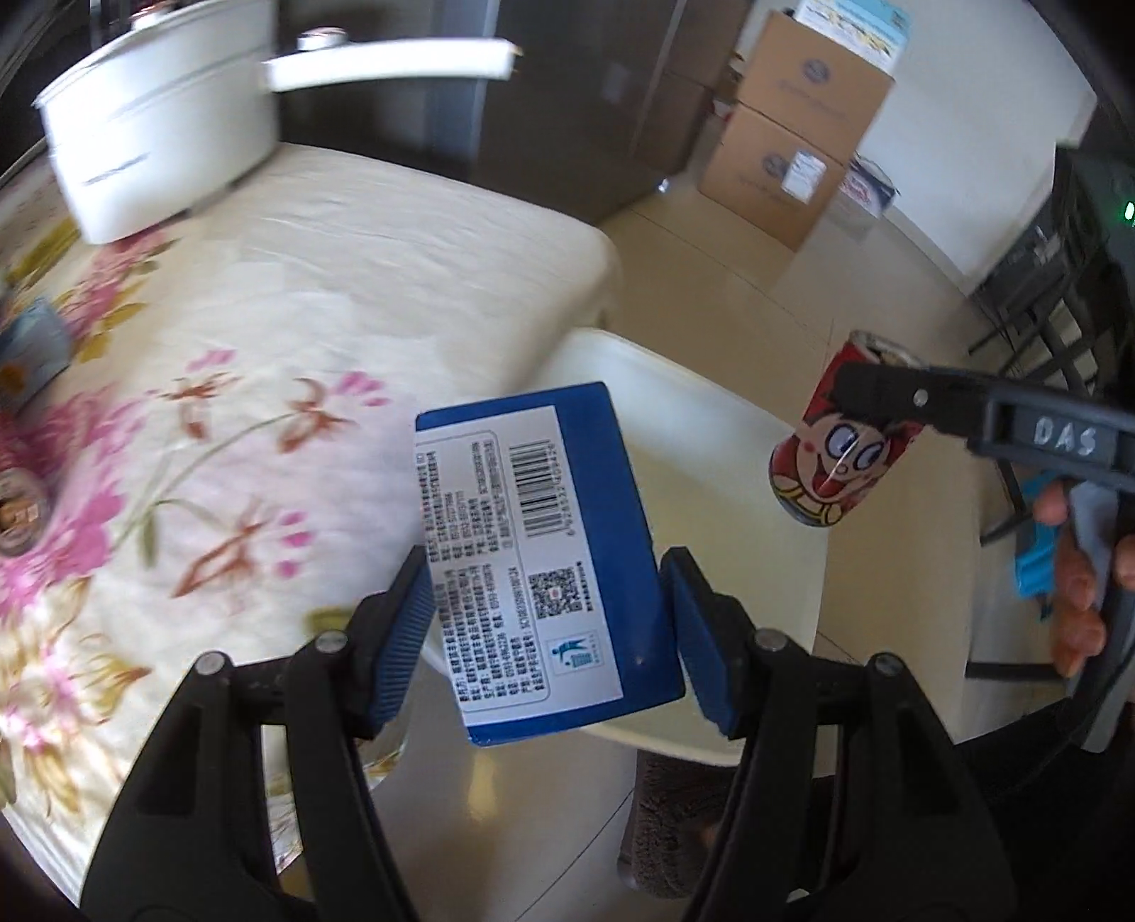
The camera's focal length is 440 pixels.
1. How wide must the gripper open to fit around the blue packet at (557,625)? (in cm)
5.6 cm
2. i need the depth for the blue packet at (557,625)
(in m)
0.099 m
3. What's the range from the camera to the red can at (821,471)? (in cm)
15.5 cm
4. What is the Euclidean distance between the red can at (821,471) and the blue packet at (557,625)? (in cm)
12.9 cm
